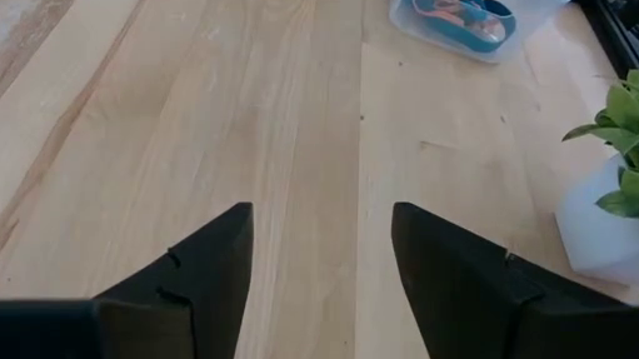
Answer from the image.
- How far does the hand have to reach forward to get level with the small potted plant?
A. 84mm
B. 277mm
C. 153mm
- A
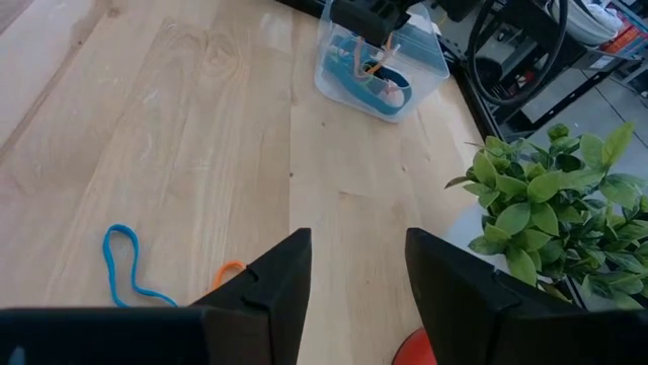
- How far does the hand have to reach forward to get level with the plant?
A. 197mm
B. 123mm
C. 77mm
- C
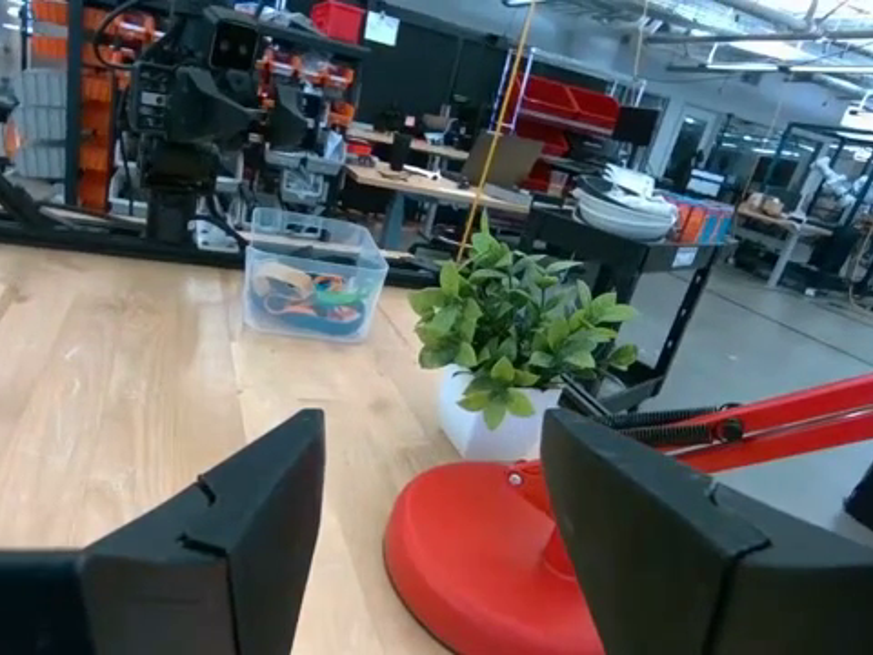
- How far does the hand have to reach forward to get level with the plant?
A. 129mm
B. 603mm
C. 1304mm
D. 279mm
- D
